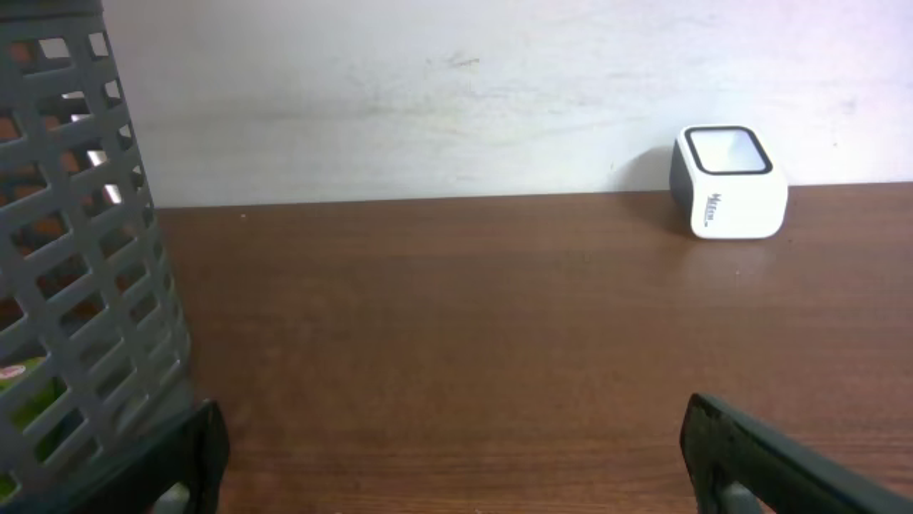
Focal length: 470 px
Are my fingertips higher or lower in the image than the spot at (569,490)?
Higher.
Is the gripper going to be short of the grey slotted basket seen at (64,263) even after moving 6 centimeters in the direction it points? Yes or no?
Yes.
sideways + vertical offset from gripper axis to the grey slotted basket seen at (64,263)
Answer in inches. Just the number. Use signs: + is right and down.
-7.8, 1.3
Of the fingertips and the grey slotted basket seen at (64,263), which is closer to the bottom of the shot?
The fingertips.
